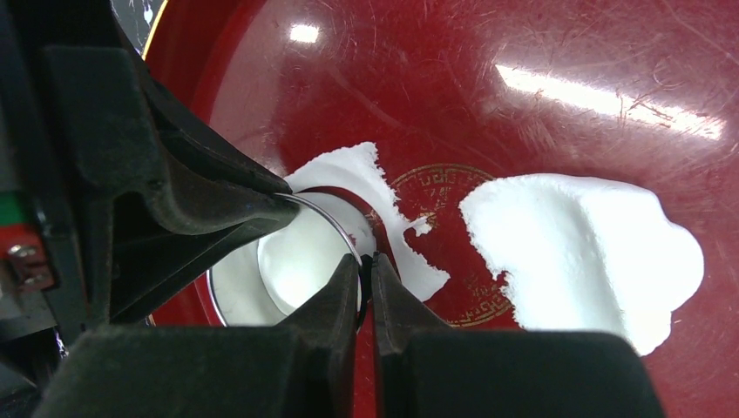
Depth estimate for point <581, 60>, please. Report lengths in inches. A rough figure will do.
About 5 inches
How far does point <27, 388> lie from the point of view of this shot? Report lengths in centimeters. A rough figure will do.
About 9 centimeters
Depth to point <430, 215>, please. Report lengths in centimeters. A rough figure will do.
About 16 centimeters
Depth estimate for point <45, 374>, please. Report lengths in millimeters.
About 92 millimeters
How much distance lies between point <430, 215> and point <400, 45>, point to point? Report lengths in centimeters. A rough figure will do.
About 7 centimeters
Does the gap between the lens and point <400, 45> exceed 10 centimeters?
Yes
